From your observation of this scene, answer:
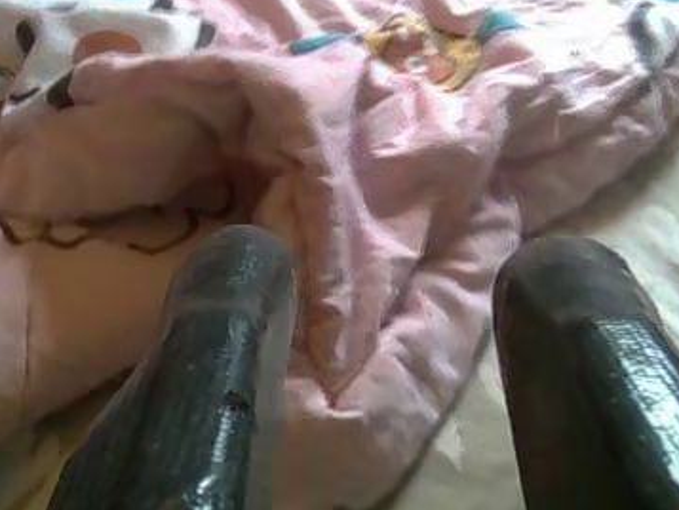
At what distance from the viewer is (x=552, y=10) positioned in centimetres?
45.4

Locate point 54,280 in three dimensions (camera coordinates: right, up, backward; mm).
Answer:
(-113, -10, -301)

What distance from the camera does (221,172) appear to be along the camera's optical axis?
305 millimetres

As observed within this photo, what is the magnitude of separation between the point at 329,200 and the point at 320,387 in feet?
0.22

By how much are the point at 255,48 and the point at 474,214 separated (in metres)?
0.15

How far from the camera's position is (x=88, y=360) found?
0.961 ft

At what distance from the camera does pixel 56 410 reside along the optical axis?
0.980 feet

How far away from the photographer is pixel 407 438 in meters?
0.29

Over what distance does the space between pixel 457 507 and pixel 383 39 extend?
25.3 centimetres

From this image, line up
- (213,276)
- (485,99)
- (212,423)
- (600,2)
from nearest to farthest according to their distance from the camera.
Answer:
(212,423)
(213,276)
(485,99)
(600,2)

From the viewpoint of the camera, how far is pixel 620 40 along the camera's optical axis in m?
0.41

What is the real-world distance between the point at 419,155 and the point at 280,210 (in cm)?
6.9

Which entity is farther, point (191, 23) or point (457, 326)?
point (191, 23)

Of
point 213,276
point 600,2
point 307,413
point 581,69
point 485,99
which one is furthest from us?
point 600,2

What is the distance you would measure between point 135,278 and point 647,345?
0.848ft

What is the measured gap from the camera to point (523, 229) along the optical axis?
0.37 m

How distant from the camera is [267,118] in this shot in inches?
10.92

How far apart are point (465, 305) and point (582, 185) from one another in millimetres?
107

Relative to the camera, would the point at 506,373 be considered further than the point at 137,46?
No

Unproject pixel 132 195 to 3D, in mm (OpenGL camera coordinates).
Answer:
(-85, 24, -311)

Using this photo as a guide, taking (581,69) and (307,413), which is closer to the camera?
(307,413)

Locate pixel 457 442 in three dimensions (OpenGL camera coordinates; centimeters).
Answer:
(4.6, -7.5, -30.7)

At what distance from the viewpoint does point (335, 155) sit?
27.7cm
